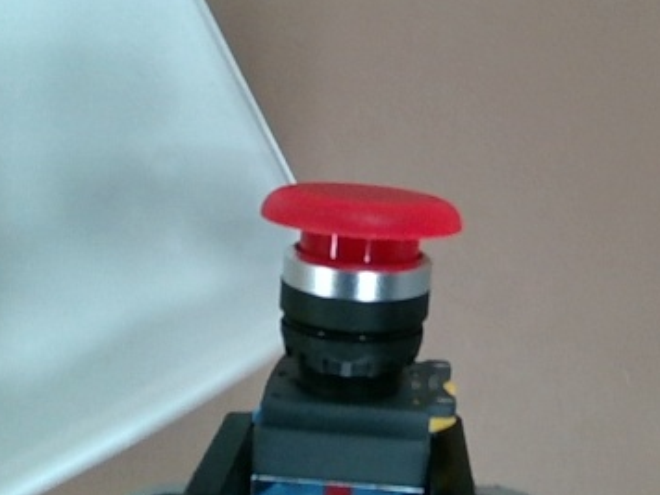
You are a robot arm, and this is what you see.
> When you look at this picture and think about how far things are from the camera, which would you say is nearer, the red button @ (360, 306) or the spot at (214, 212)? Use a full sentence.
The red button @ (360, 306) and the spot at (214, 212) differ in depth, and the closer of them is the red button @ (360, 306).
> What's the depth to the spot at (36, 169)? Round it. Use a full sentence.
The estimated depth of the spot at (36, 169) from the camera is 11 inches.
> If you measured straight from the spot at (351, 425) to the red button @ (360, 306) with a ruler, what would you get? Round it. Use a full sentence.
The red button @ (360, 306) lies at a distance from the spot at (351, 425) of about 1 inch.
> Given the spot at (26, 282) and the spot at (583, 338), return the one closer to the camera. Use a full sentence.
When the spot at (26, 282) and the spot at (583, 338) are compared by distance to the camera, the closer is the spot at (26, 282).
